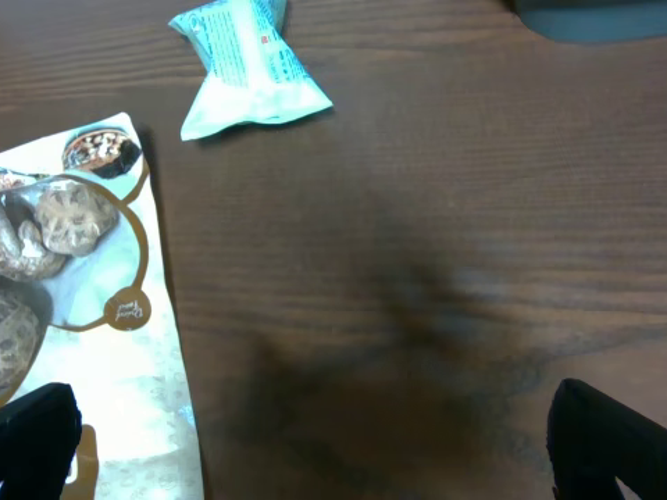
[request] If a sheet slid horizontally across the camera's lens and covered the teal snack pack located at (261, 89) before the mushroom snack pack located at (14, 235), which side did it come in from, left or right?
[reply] right
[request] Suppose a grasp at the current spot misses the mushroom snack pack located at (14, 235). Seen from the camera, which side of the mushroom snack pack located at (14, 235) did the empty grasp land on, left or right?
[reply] right
